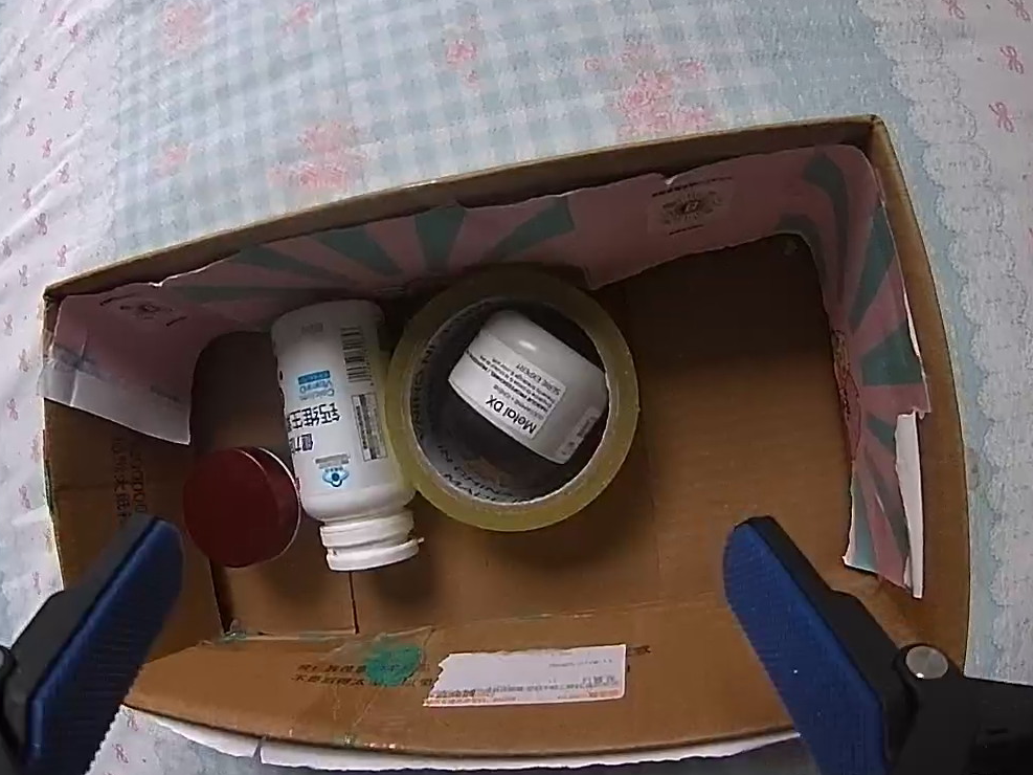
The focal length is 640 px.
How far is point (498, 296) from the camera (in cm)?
23.6
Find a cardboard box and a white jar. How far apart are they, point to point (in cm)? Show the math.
Cardboard box: at (287, 648), depth ~ 25.7 cm
White jar: at (328, 346), depth ~ 24.8 cm
Offset across the image ~ 13.7 cm
Depth offset = 25.7 - 24.8 = 0.9 cm
Straight-line distance = sqrt(offset across the image**2 + depth offset**2) = sqrt(13.7**2 + 0.9**2) = 13.7 cm
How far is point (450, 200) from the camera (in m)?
0.19
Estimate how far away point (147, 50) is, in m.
0.36
